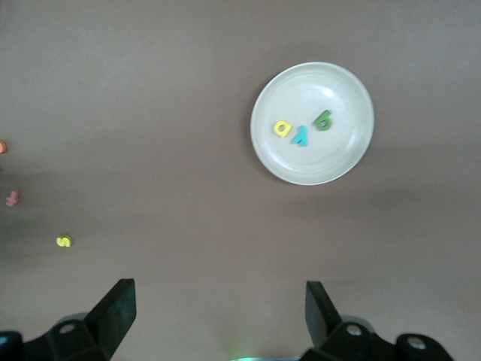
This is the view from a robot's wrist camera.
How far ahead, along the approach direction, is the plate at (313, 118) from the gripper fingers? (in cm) The along-axis distance from the fingertips to the plate at (313, 118) works out to 33.9 centimeters.
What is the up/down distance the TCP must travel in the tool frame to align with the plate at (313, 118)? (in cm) The gripper-frame vertical offset from the gripper line to the plate at (313, 118) comes out to 12.7 centimeters up.
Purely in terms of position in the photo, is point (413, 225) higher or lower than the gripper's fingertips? Point (413, 225) is higher in the photo.
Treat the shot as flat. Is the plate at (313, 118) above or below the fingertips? In the shot, the plate at (313, 118) is above the fingertips.
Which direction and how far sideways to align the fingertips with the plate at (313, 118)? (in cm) The off-center distance of the plate at (313, 118) from the gripper centerline is 13.2 centimeters to the right.
